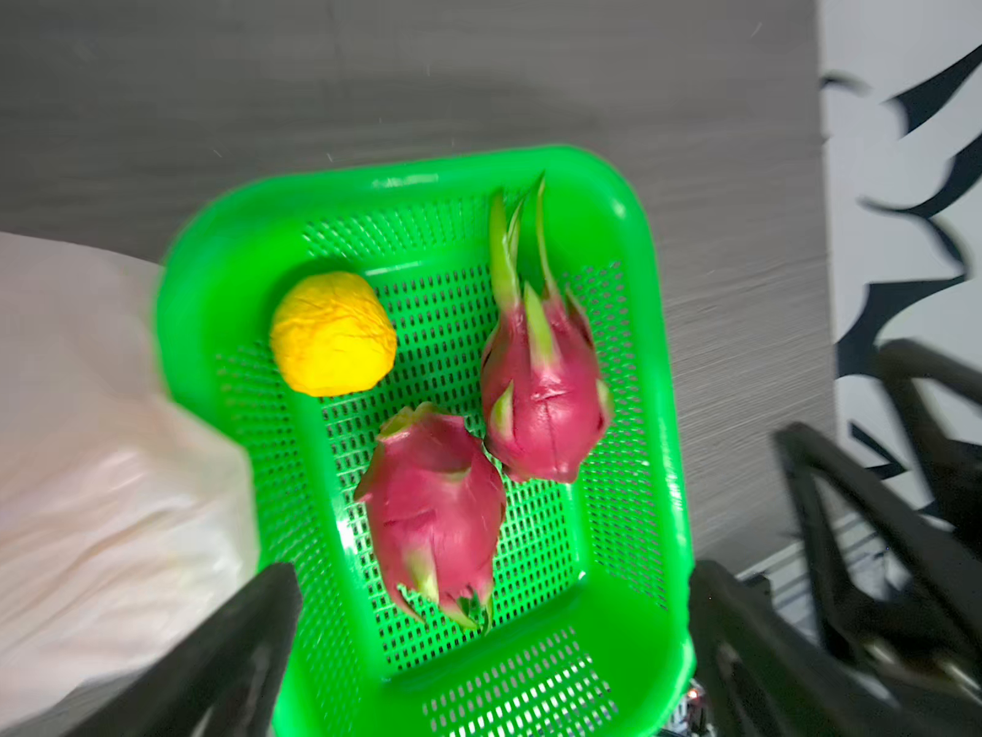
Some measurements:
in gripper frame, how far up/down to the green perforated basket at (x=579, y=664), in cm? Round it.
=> down by 27 centimetres
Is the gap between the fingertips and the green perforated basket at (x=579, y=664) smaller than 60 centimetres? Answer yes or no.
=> yes
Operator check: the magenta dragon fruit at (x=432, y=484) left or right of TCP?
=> left
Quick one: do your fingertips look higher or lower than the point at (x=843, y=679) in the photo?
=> higher
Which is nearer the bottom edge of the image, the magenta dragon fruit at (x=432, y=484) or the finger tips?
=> the finger tips
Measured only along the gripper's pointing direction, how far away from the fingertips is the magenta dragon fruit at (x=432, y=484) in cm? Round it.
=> 12 centimetres
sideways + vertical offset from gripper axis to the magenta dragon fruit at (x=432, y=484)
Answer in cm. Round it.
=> left by 3 centimetres / down by 8 centimetres
